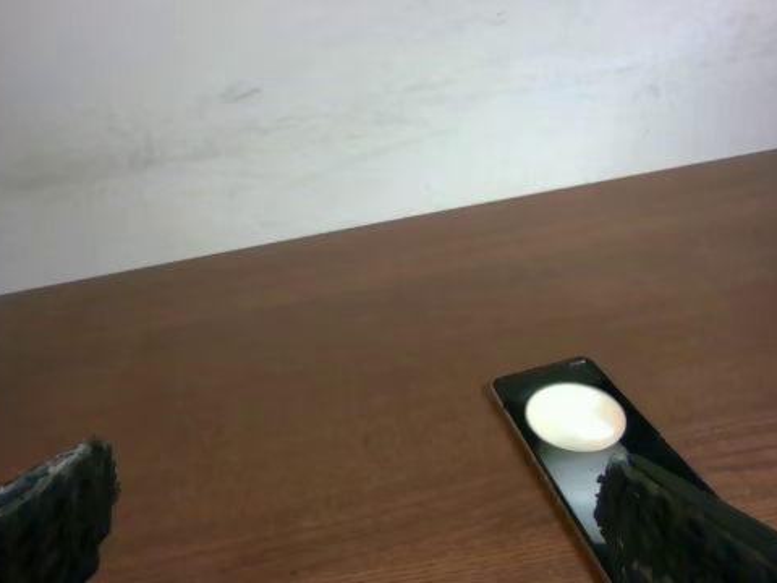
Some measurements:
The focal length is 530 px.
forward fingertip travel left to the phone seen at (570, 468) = 14 cm
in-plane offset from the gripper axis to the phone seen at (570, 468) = right 11 cm, down 14 cm
